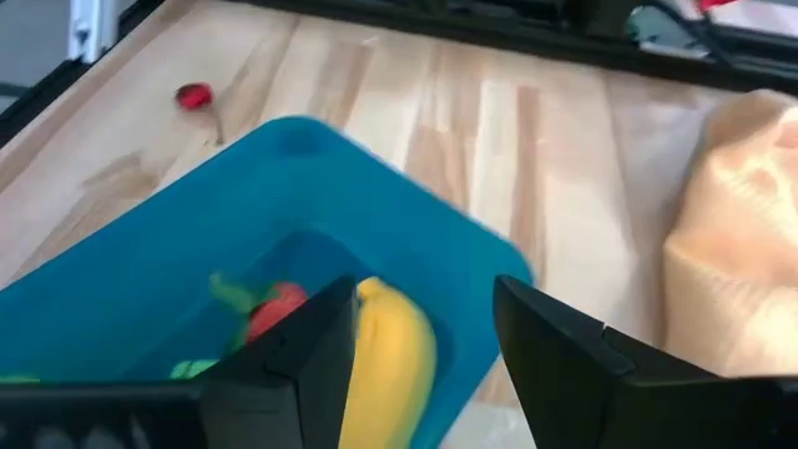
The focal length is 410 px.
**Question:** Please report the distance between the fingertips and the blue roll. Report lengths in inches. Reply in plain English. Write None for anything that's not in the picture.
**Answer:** None

**Question:** Compute the displacement from the fingertips to the yellow banana near 393,356 in the end-effector frame. Report lengths in inches. Reply in plain English. Write None for anything that's not in the picture.
**Answer:** You'd move 0.5 in to the left, 1.8 in down and 1.2 in forward.

